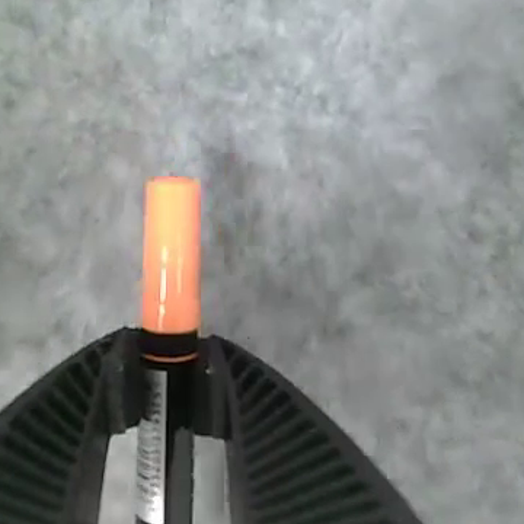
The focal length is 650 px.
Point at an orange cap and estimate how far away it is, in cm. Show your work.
Pixel: (171, 253)
Edge pixels: (169, 176), (169, 334)
Span in pixels = 334 - 176 = 158 px
Physical span ≈ 2.7 cm
Distance = focal length · physical span / span in pixels = 650 · 2.7 / 158 = 11.1 cm
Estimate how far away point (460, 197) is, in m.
0.143
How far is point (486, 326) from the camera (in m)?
0.151
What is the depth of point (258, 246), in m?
0.140
